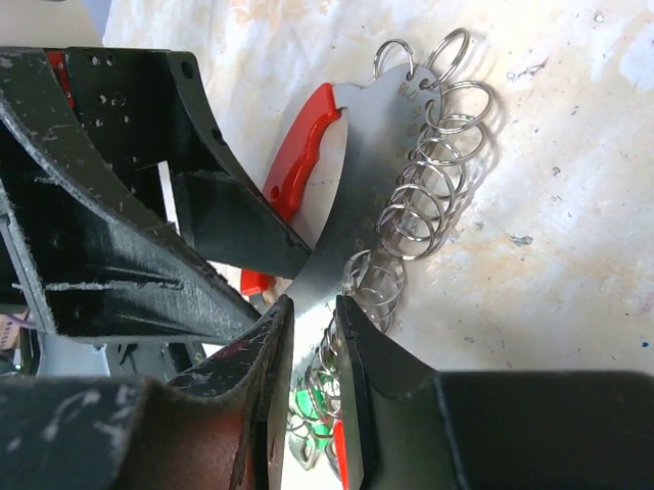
What's the straight distance from the surface at <135, 265> over to the tabletop at <572, 256>? Answer in a sentence.
The surface at <135, 265> and the tabletop at <572, 256> sit about 142 mm from each other.
What is the range offset of the surface at <101, 364> behind the surface at <344, 289>? Answer in a sentence.
With the surface at <344, 289> set to zero depth, the surface at <101, 364> sits at 243 mm.
What is the depth value of the tabletop at <572, 256>? Answer in a sentence.
The camera's distance to the tabletop at <572, 256> comes out to 114 mm.
Tell me how much more distant the surface at <328, 395> is than the surface at <135, 265>. Answer in a sentence.
Relative to the camera, the surface at <328, 395> is deeper than the surface at <135, 265> by 34 mm.
